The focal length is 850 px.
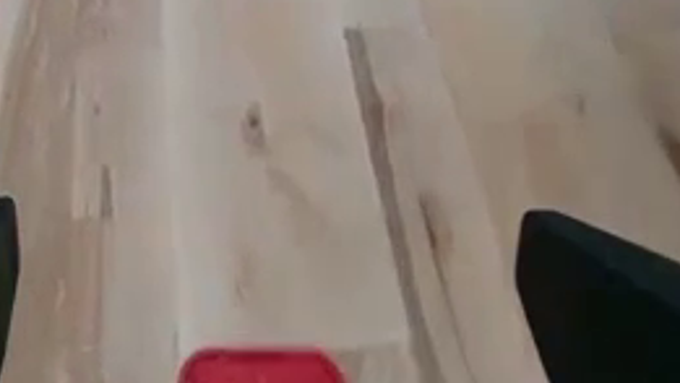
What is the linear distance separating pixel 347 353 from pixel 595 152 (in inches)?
5.98

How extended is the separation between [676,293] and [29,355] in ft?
0.941

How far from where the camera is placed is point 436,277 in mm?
363

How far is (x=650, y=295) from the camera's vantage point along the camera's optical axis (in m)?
0.089

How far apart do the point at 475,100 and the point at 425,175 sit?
0.051 meters

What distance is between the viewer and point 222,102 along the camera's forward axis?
399 millimetres

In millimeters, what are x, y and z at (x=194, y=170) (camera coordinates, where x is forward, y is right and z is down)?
(378, -66, -9)

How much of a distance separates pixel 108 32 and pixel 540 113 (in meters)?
0.215

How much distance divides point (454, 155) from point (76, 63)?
0.611 ft

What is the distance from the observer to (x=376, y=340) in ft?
1.134

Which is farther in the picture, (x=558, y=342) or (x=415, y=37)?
(x=415, y=37)

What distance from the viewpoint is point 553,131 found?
0.410 m

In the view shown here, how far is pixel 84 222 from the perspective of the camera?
0.357 metres

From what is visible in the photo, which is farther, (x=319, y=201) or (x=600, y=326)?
(x=319, y=201)

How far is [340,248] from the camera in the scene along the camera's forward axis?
0.365 meters

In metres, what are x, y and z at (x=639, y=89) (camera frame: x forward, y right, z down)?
(0.428, 0.140, -0.050)

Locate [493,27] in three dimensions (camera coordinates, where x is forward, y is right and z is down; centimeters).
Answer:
(44.1, 7.6, -8.4)

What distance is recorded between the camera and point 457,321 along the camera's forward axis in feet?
1.160

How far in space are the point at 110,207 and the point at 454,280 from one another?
0.486ft

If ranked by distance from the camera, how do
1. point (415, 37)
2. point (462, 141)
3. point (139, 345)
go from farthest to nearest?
point (415, 37) > point (462, 141) > point (139, 345)

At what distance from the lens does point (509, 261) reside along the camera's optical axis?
0.370 metres

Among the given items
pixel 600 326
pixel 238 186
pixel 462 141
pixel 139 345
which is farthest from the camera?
pixel 462 141

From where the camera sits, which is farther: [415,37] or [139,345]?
[415,37]
